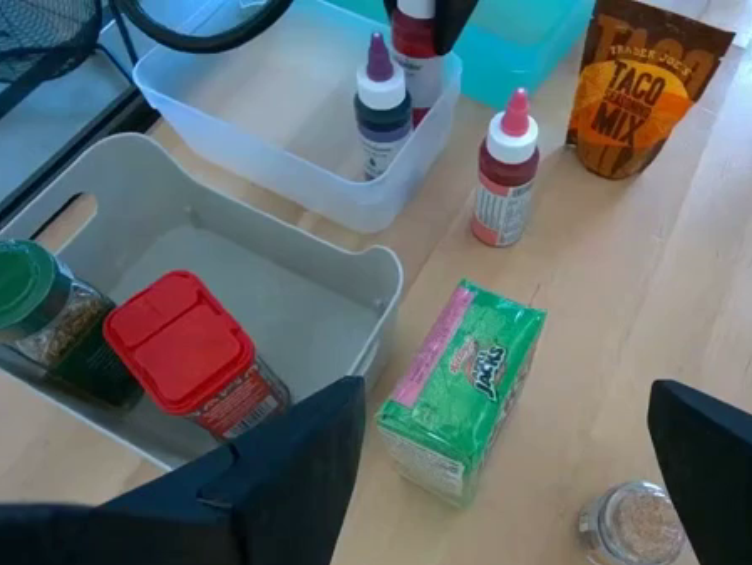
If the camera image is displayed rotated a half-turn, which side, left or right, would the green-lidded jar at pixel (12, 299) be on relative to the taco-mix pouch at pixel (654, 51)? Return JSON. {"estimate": "right"}
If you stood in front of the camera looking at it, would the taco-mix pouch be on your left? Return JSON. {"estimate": "yes"}
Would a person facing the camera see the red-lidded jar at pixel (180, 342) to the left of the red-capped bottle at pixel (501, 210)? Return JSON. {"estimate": "no"}
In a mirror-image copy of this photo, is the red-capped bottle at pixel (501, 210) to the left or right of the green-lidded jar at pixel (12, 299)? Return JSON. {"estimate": "left"}
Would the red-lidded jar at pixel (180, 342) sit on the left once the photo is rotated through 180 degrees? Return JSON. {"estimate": "no"}
